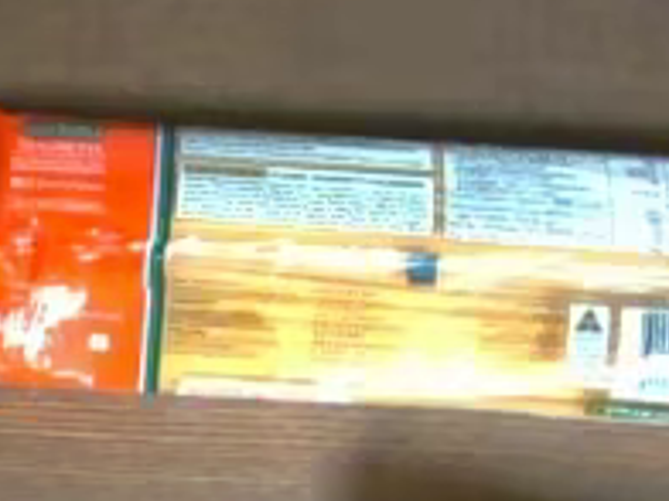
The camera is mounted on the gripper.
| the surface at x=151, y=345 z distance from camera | 33 cm. |
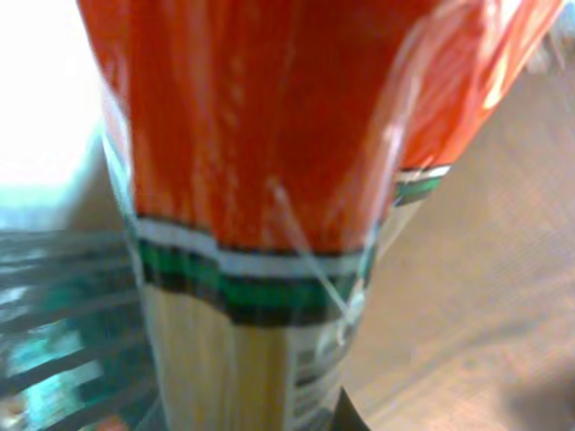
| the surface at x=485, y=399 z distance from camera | 29 cm. |
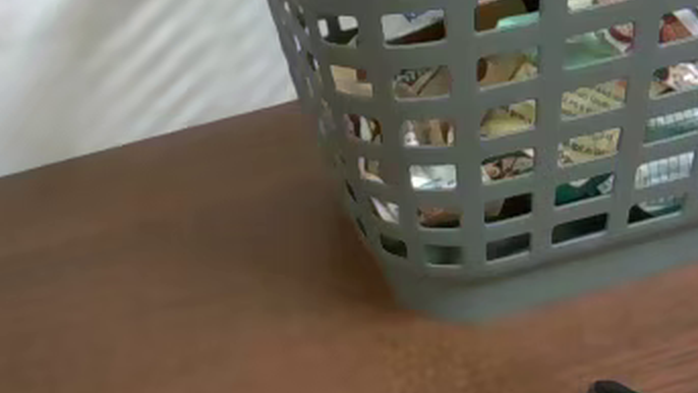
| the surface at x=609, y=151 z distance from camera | 30 cm. |
